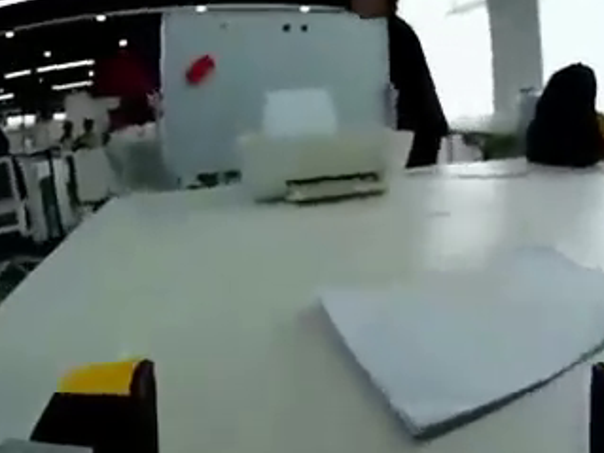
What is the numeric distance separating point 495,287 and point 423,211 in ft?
1.215

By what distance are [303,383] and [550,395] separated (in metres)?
0.174

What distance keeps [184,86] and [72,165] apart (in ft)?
14.290

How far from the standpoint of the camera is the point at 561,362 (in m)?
0.241

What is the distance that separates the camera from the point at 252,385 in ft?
0.915

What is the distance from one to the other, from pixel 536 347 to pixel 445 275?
0.178 metres

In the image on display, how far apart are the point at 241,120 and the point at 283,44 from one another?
1.048 ft

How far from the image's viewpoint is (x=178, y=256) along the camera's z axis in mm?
576

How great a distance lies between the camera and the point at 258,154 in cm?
89.3

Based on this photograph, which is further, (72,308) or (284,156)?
(284,156)

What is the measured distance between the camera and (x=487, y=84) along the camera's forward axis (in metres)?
3.176

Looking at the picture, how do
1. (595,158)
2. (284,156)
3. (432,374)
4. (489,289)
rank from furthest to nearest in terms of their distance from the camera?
(595,158) → (284,156) → (489,289) → (432,374)

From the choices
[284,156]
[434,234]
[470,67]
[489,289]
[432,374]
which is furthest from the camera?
[470,67]

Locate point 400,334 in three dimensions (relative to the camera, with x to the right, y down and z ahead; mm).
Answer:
(82, 95, 329)

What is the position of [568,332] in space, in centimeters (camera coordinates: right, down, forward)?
(22.2, 9.9, 27.7)

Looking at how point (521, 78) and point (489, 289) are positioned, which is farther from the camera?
point (521, 78)

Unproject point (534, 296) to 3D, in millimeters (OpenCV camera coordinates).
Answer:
(234, 78, 354)

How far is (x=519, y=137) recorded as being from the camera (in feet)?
8.177

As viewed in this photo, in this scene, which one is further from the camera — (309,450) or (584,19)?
(584,19)

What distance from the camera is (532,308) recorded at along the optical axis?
333 mm

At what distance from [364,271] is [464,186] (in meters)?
0.596

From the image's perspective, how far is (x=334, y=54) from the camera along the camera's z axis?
141.0 centimetres

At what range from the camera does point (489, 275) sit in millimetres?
423
